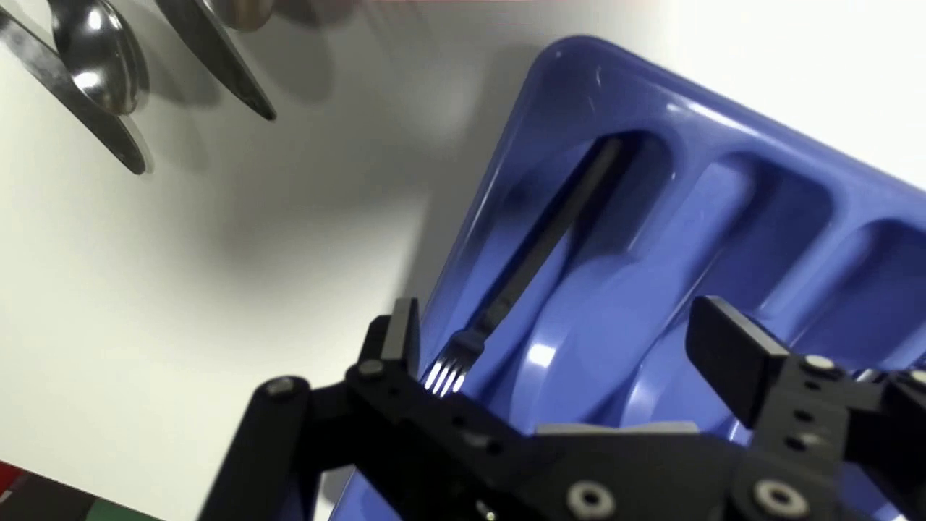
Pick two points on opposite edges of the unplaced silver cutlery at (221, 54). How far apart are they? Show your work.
Physical size ≈ 1.9 cm
Edges: (205, 67), (234, 45)
Size in pixels = √((234 - 205)² + (67 - 45)²) = 36 px
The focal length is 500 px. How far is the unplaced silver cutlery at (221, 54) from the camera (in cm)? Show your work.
Depth = focal length · physical size / size in pixels = 500 · 1.9 / 36 = 26.4 cm
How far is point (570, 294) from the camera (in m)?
0.276
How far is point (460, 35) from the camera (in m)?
0.228
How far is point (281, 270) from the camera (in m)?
0.296
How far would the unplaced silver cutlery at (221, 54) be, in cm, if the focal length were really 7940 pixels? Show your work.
Depth = focal length · physical size / size in pixels = 7940 · 1.9 / 36 = 419.1 cm
